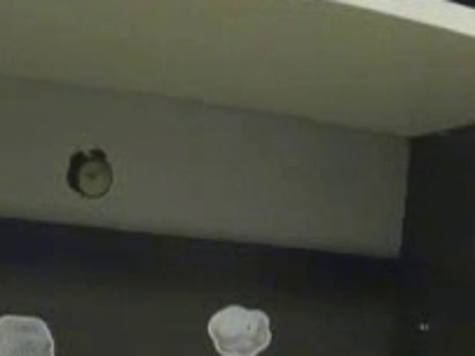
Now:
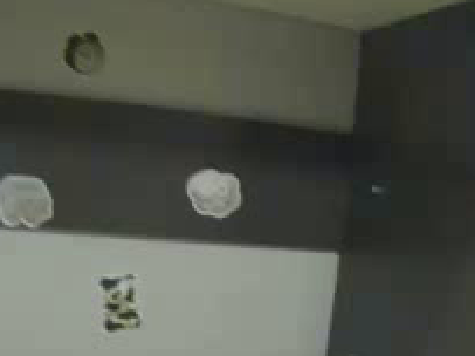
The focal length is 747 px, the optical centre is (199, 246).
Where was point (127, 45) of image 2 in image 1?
[139, 163]
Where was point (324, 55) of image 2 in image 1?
[368, 167]
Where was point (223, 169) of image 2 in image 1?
[249, 305]
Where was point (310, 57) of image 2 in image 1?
[351, 170]
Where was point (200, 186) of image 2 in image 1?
[222, 324]
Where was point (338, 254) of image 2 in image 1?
out of view
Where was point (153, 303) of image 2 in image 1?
out of view
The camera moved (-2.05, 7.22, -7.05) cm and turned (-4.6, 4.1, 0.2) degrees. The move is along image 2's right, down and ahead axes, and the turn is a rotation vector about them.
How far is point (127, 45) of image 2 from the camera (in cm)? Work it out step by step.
Same point in image 1: (139, 163)
Lens distortion: too large to triangulate
Estimated depth ≈ 56.9 cm
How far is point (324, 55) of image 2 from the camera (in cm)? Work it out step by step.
Same point in image 1: (368, 167)
Lens distortion: too large to triangulate
Estimated depth ≈ 62.2 cm
